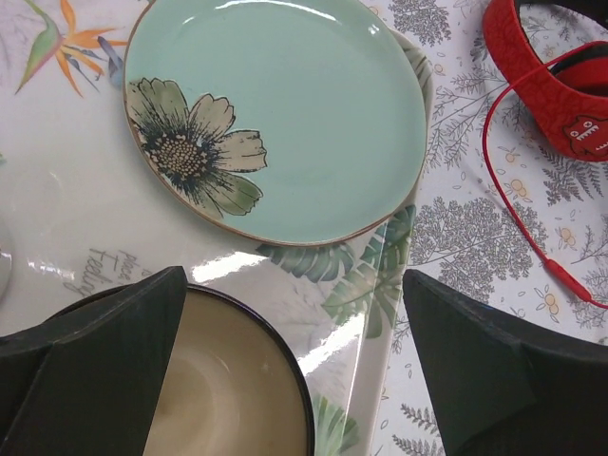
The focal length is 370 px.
Can you tell how far the dark-rimmed cream bowl near (228, 389) is from the camera, in cm? Leave out the unit. -> 19.5
the depth at the tray near (294, 275), in cm? Leave out the unit. -> 23.6
Tell me how far into the scene pixel (202, 178) sits, measured from the camera. I need it in cm. Leave out the unit. -> 21.9
From where the camera is, is pixel (303, 430) the more distant one compared to pixel (427, 351)? (yes/no) -> yes
Distance from the dark-rimmed cream bowl near (228, 389) to pixel (251, 351), in cm? Leave out the unit. -> 3.6
how much deeper in the frame is pixel (251, 351) than pixel (487, 335)
I need it in cm. Leave out the unit. -> 9.2
depth from camera for pixel (408, 410)
I need it in cm. Leave out the unit. -> 24.6
